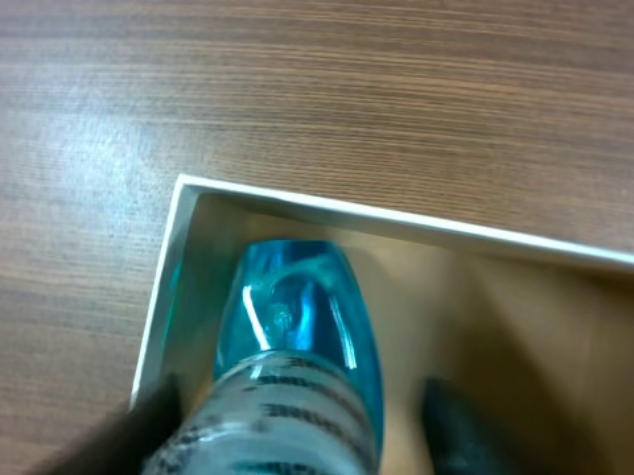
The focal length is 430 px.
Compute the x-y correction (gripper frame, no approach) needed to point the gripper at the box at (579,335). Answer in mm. It's 135 mm right and 65 mm down.
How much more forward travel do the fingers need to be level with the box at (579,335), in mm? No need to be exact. The box at (579,335) is 105 mm ahead.
